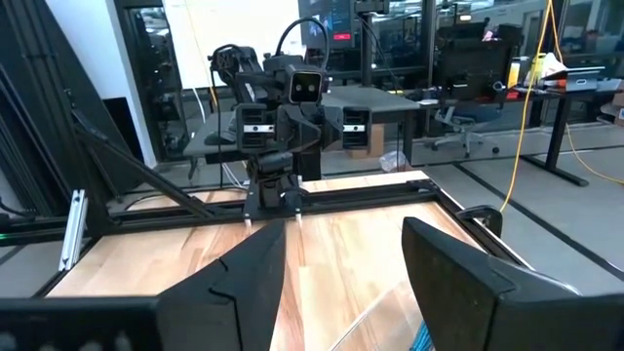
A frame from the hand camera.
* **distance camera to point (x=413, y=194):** 28.2 inches
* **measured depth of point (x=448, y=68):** 81.3 inches
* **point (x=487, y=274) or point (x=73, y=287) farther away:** point (x=73, y=287)
